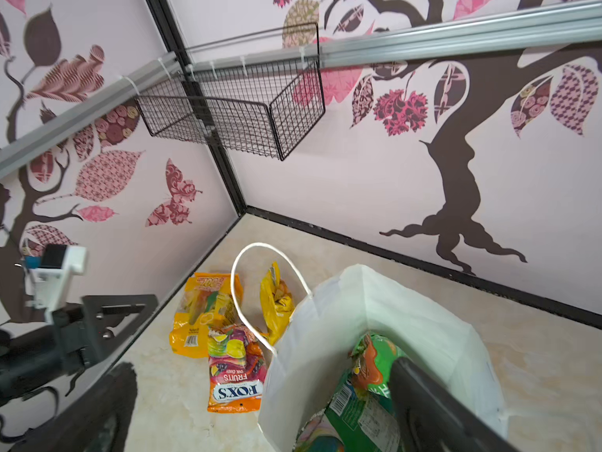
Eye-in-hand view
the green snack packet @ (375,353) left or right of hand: right
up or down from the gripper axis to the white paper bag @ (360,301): down
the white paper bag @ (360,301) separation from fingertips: 29.3 centimetres
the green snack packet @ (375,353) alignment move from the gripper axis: 14.0 centimetres to the right and 18.6 centimetres down
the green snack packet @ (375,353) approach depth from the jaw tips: 15.3 centimetres
